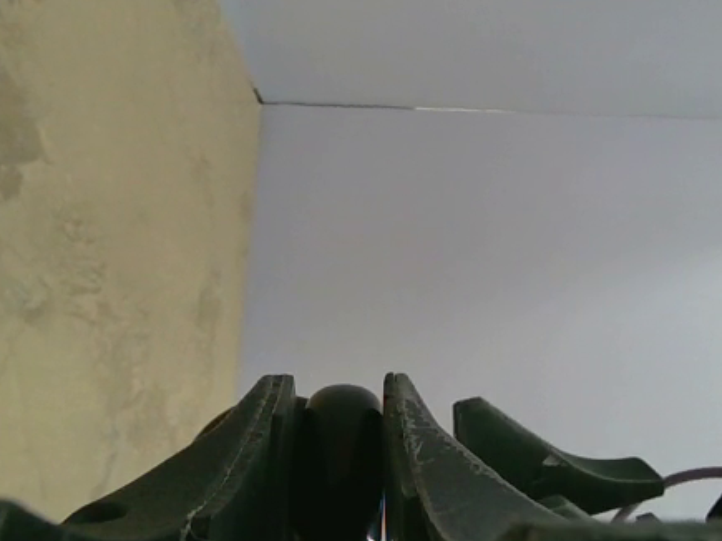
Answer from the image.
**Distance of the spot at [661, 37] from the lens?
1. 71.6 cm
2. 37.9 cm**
1.

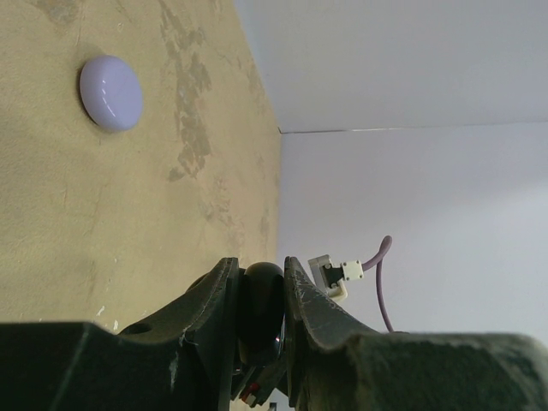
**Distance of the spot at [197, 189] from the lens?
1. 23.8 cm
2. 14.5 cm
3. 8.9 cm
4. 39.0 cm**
4.

